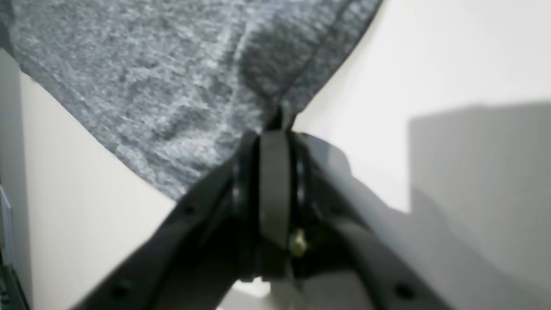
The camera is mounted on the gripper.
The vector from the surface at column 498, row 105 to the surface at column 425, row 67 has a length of 0.8 inches.
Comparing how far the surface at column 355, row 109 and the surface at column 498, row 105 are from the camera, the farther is the surface at column 355, row 109.
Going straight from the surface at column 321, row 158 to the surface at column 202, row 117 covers 2.4 inches.
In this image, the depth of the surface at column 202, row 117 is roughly 5.9 inches.
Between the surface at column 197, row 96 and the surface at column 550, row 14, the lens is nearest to the surface at column 550, row 14.
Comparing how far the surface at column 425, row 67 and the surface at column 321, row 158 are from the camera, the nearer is the surface at column 425, row 67.
